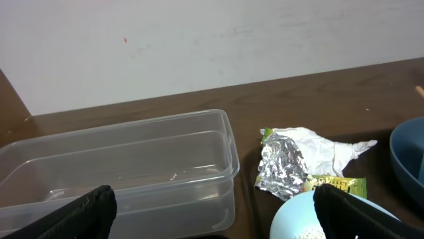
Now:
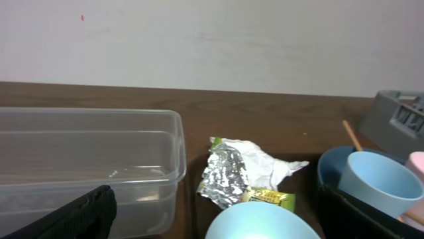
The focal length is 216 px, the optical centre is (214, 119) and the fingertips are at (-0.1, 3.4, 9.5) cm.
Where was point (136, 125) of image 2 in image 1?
[185, 128]
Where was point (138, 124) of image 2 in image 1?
[188, 127]
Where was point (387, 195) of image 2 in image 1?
out of view
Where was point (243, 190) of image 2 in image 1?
[304, 180]
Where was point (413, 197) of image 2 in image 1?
out of view
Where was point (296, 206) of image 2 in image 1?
[368, 191]
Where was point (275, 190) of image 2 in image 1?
[341, 176]
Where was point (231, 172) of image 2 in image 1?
[287, 162]
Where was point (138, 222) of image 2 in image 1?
[203, 220]
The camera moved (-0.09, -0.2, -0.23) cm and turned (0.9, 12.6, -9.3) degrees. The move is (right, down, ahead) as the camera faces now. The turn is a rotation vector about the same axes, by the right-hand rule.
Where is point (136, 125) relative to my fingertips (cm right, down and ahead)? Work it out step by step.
Same point in image 1: (185, 128)
Lens distortion: small
With the camera's turn undone = (185, 128) rotated by (-0.9, -12.6, 9.3) degrees = (133, 123)
Parallax in x = 133 − 136 = -3 px, too small to triangulate
Estimated depth ≈ 29.8 cm
Right of the camera = (x − centre x) × depth ÷ focal length = (136 − 214) × 29.8 ÷ 216 = -10.8 cm
Down from the camera = (y − centre y) × depth ÷ focal length = (125 − 119) × 29.8 ÷ 216 = 0.8 cm
From the fingertips = (right, down, depth) − fingertips = (-10.8, 0.8, 29.8) − (-0.1, 3.4, 9.5) = (-10.7, -2.6, 20.3) cm
Between the fingers? no
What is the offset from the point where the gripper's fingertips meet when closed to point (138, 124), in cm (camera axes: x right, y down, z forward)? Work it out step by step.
Same point in image 1: (188, 127)
Lens distortion: small
With the camera's turn undone = (188, 127) rotated by (-0.9, -12.6, 9.3) degrees = (137, 122)
Parallax in y = 122 − 124 = -2 px, too small to triangulate
Estimated depth ≈ 29.8 cm
Right of the camera = (x − centre x) × depth ÷ focal length = (138 − 214) × 29.8 ÷ 216 = -10.5 cm
Down from the camera = (y − centre y) × depth ÷ focal length = (124 − 119) × 29.8 ÷ 216 = 0.7 cm
From the fingertips = (right, down, depth) − fingertips = (-10.5, 0.7, 29.8) − (-0.1, 3.4, 9.5) = (-10.4, -2.7, 20.3) cm
Between the fingers? no
